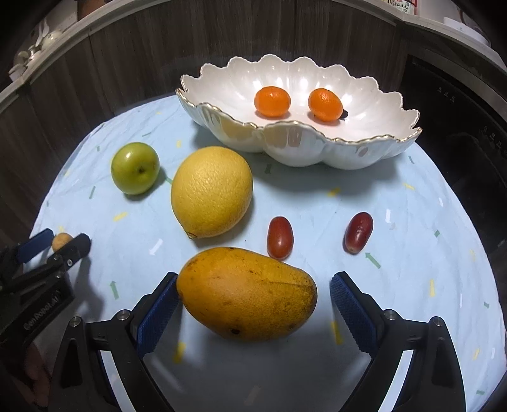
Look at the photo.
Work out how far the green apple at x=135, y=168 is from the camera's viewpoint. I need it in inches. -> 5.4 inches
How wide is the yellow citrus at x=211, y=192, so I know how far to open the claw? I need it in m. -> 0.053 metres
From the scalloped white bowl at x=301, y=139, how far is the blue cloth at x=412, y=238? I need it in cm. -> 12.9 centimetres
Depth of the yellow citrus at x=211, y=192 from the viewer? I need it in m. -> 0.107 metres
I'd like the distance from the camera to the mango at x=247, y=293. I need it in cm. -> 8.4 centimetres
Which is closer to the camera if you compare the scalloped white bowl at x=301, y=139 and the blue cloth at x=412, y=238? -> The scalloped white bowl
